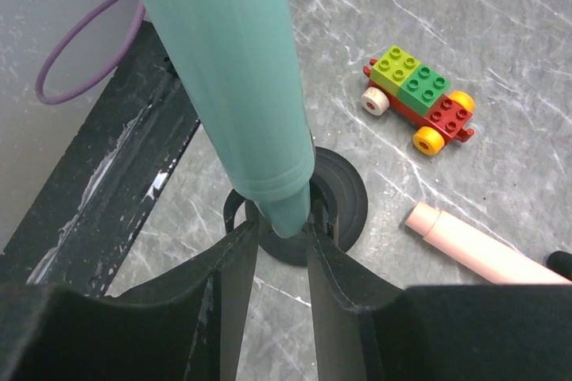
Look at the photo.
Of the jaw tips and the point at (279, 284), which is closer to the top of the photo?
The jaw tips are closer to the top edge than the point at (279, 284).
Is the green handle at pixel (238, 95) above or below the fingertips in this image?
The green handle at pixel (238, 95) appears above the fingertips in the image.
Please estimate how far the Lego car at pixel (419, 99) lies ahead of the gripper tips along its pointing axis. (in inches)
Roughly 6.8 in.
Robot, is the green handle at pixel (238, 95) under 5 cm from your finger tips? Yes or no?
no
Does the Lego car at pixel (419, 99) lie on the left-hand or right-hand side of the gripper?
The answer is right.
